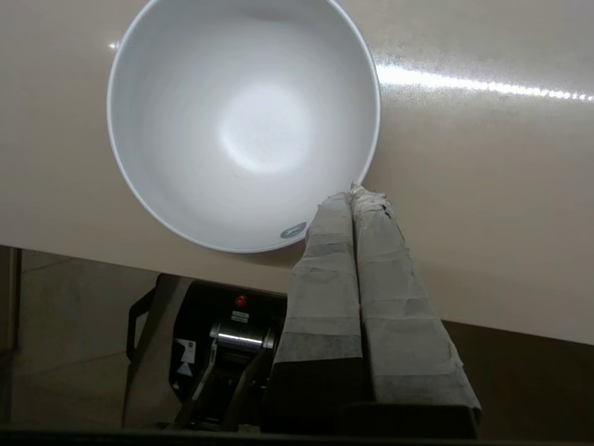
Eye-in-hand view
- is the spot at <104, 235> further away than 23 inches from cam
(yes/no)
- no
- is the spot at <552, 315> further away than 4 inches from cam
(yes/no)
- yes
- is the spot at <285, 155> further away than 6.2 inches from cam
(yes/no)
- yes
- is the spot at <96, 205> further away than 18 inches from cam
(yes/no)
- no
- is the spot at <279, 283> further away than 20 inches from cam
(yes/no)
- no
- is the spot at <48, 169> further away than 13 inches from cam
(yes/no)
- no
